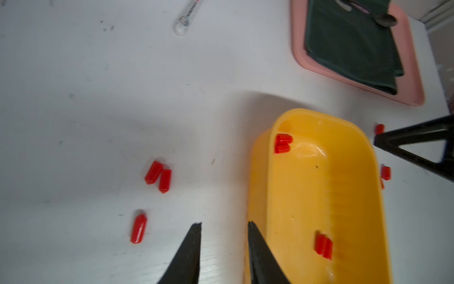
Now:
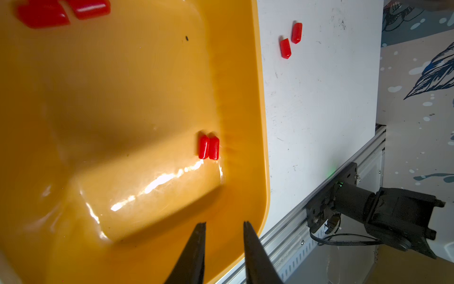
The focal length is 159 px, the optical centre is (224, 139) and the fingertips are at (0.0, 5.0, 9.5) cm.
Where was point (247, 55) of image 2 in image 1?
[370, 190]
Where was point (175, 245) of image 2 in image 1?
out of view
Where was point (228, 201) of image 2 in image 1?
out of view
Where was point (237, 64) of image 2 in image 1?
[358, 192]
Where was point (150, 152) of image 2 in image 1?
[287, 234]
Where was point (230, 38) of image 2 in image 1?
[353, 176]
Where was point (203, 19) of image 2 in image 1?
[328, 159]
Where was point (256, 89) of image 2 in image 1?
[379, 214]
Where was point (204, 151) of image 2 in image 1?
[321, 247]
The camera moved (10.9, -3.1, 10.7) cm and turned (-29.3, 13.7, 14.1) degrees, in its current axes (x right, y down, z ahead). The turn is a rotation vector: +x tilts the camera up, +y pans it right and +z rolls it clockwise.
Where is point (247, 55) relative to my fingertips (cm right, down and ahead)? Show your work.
In image 1: (370, 190)
Lens distortion: small
With the camera's turn undone = (370, 190) rotated by (29.3, -13.7, -14.1) degrees = (311, 78)
Parallax in x = 311 − 247 = 64 px
Pixels from centre = 311 − 224 = 87 px
Depth = (focal length × move right − pixels from centre × move ahead) ÷ parallax = (159 × 10.9 − 87 × 10.7) ÷ 64 = (1733.1 − 930.9) ÷ 64 = 802.2 ÷ 64 = 12.5 cm
Right of the camera ≈ 1.8 cm
Down from the camera ≈ -6.2 cm
From the fingertips = (right, down, depth) − fingertips = (1.8, -6.2, 12.5) − (0.0, 5.0, 9.5) = (1.8, -11.2, 3.0) cm
Between the fingers? no
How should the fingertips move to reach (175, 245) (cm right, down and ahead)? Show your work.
In image 1: out of view, so can't triangulate
Estimated depth ≈ 16.0 cm
Right of the camera ≈ -5.0 cm
Down from the camera ≈ 10.0 cm
From the fingertips = (right, down, depth) − fingertips = (-5.0, 10.0, 16.0) − (0.0, 5.0, 9.5) = (-5.0, 5.0, 6.5) cm
Between the fingers? no
